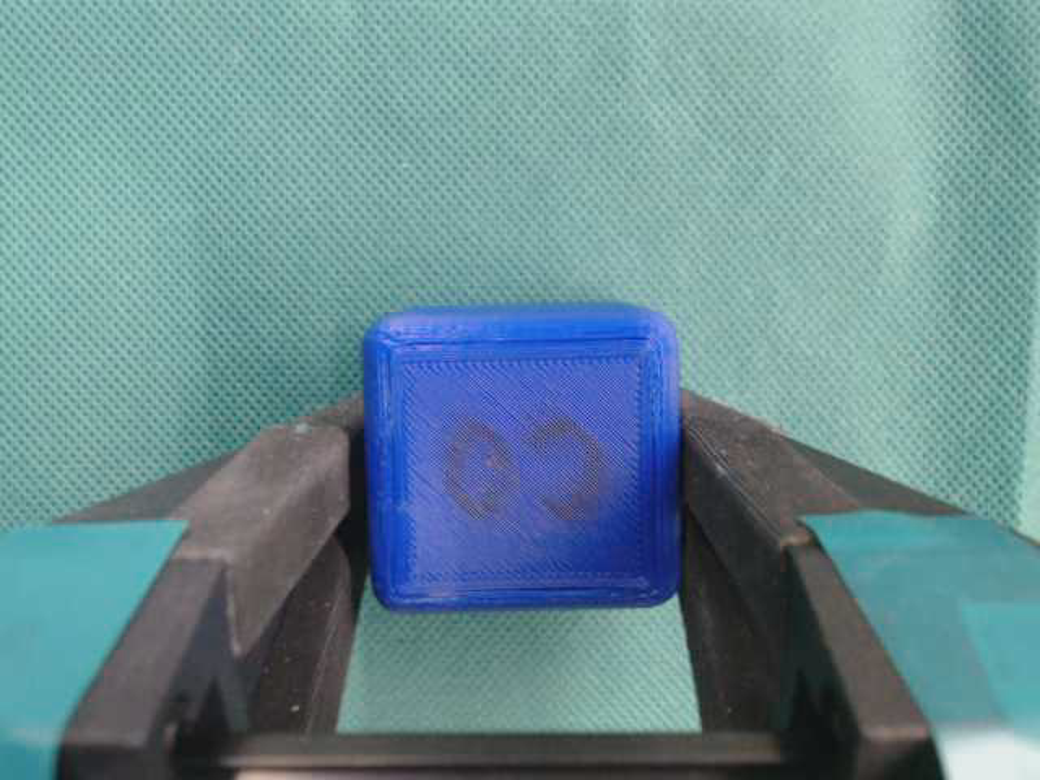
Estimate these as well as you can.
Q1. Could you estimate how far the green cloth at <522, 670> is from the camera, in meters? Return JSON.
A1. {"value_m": 0.175}

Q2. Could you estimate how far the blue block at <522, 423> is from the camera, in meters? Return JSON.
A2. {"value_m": 0.128}

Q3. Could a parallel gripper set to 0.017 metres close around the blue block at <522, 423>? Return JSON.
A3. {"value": false}

